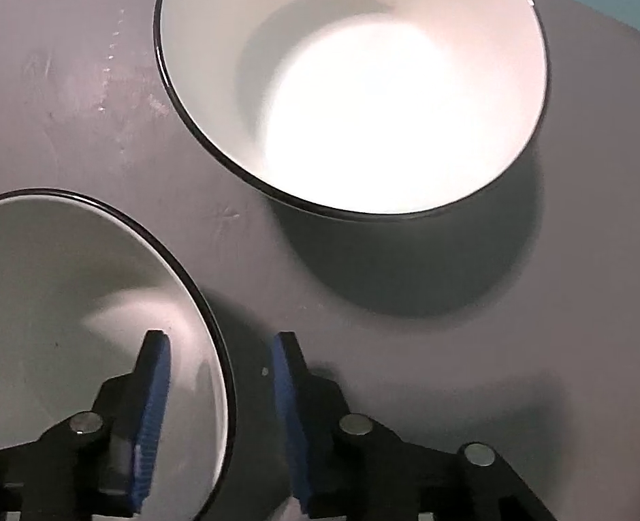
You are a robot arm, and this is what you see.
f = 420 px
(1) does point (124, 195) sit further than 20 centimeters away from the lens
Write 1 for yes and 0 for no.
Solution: 0
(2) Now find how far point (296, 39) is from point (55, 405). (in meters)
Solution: That's roughly 0.169 meters.
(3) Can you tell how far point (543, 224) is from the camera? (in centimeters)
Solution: Roughly 15.5 centimeters.
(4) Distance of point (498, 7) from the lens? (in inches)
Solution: That's 4.1 inches.
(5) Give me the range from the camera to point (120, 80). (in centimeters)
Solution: That's 14.3 centimeters.
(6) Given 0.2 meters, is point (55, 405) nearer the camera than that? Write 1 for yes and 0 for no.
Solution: 1
